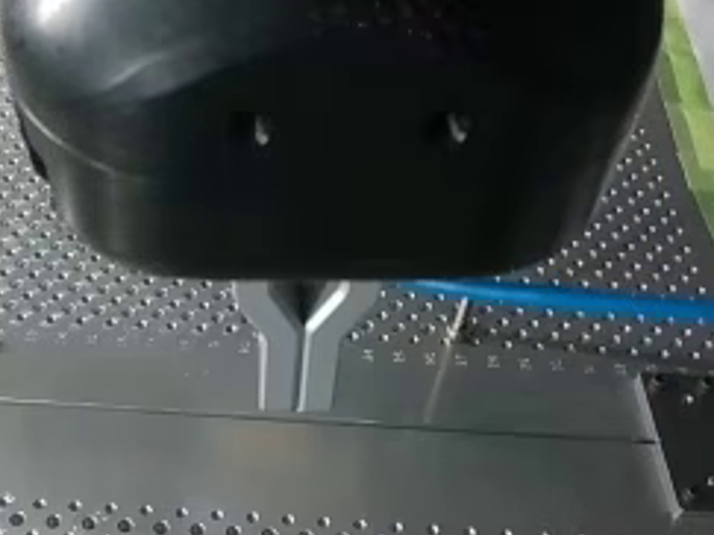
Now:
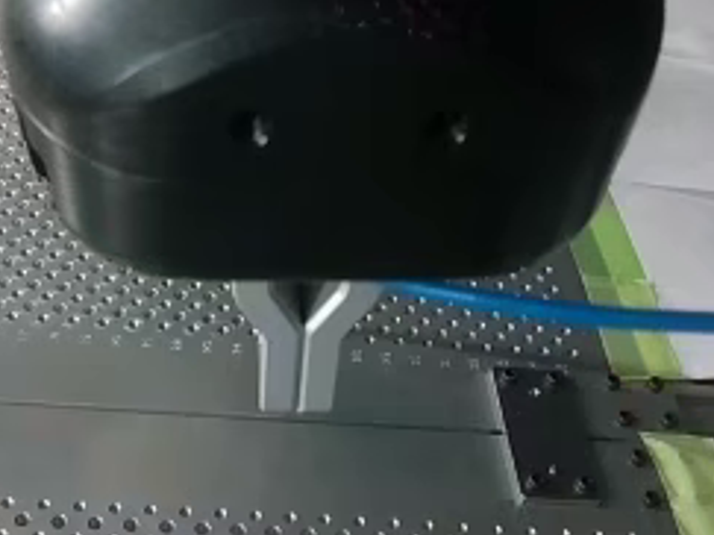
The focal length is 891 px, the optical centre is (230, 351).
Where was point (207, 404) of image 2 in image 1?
[340, 412]
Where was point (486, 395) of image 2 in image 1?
[635, 402]
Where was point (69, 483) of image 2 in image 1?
[205, 492]
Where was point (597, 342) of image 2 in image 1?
out of view
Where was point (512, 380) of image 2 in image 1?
[663, 386]
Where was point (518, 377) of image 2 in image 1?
[669, 383]
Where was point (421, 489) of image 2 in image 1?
[570, 501]
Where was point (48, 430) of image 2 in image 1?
[182, 438]
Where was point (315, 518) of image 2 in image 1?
[459, 531]
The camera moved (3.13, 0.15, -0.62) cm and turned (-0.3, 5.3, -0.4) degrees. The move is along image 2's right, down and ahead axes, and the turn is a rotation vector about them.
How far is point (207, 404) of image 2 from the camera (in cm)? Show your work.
Match in image 1: (340, 412)
Lens distortion: small
Corrected for the turn = (340, 412) rotated by (0.3, -5.3, 0.4) degrees = (257, 407)
Shift in x = 257 − 207 = 50 px
Pixels from centre = 257 − 230 = 27 px
Depth = (focal length × move right − pixels from centre × move ahead) / shift = (891 × 3.13 − 27 × (-0.62)) / 50 = (2788.83 − (-16.74)) / 50 = 2805.57 / 50 = 56.1 cm
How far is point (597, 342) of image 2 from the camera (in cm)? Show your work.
Match in image 1: out of view, so can't triangulate
Depth ≈ 62.1 cm
